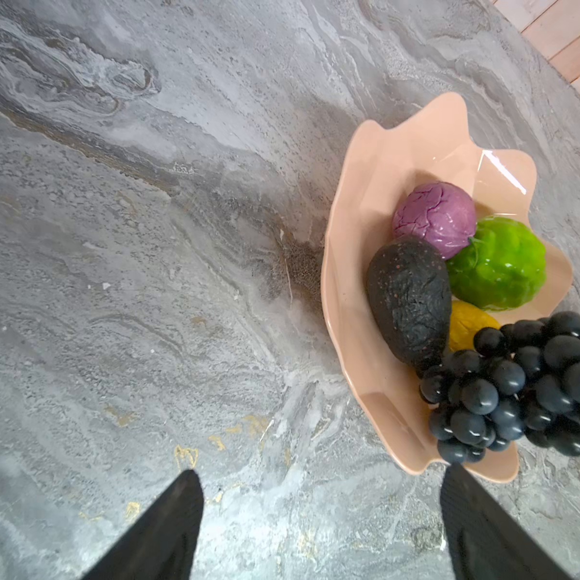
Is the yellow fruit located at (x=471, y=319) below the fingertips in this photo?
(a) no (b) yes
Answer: a
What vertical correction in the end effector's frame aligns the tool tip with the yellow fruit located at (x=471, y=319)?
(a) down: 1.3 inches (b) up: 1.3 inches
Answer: a
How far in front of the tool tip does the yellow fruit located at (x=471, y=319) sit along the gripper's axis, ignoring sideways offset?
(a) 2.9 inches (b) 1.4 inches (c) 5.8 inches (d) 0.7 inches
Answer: c
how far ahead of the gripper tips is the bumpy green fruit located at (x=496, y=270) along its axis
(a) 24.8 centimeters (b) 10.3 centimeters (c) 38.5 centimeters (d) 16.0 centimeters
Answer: d
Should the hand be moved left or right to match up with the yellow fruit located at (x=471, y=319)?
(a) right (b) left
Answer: a
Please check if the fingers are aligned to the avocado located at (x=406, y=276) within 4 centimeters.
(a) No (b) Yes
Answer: a
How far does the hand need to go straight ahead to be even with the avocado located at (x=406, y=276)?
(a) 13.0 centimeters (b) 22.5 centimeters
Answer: a
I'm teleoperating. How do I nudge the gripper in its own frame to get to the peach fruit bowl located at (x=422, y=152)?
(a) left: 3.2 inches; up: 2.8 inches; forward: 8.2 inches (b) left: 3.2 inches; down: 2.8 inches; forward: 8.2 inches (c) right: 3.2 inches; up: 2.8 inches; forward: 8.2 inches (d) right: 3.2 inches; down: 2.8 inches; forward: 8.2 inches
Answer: c
